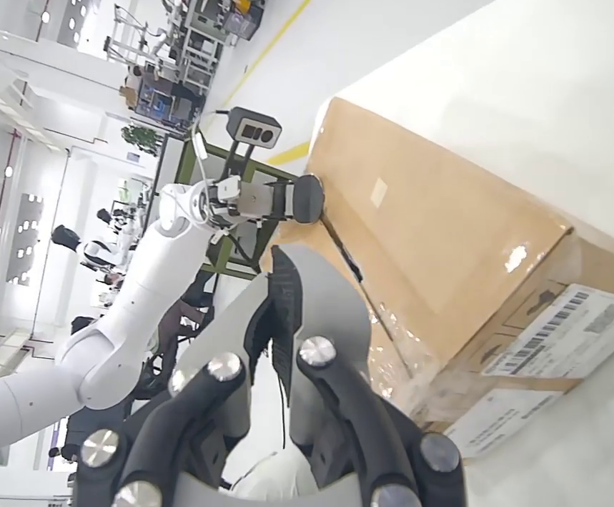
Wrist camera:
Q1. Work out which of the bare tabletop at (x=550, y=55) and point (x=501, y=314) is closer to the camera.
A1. The closer one is point (x=501, y=314).

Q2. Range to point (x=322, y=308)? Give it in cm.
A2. Somewhere near 9.5 cm.

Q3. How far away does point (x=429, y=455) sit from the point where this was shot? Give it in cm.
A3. Depth: 6.7 cm.

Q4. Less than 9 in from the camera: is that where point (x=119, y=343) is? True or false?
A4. False.

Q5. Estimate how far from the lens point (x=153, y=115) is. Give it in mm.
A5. The depth is 5194 mm.

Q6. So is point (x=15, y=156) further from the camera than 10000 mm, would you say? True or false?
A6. False.

